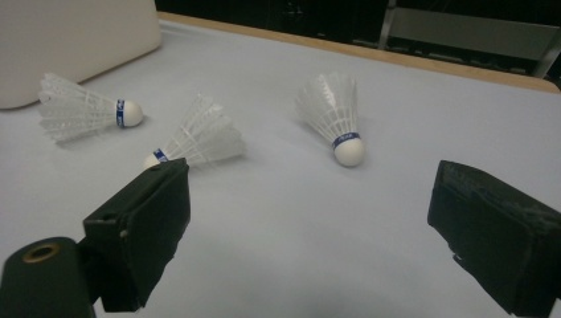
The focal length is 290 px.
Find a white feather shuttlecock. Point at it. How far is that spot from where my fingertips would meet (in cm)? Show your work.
Where the fingertips would meet: at (302, 175), depth ≈ 11.2 cm
White feather shuttlecock: at (326, 98), depth ≈ 25.5 cm
Forward = object depth − fingertip depth = 25.5 − 11.2 = 14.3 cm
Right of the fingertips ≈ 3.2 cm
Down from the fingertips ≈ -6.0 cm
Distance = √(forward² + right² + down²) = √(14.3² + 3.2² + (-6.0)²) = 15.8 cm
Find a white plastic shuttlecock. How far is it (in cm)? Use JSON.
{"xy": [78, 111], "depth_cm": 25.7}
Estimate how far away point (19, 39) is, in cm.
28.8
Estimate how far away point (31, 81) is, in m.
0.311
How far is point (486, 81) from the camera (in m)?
0.417
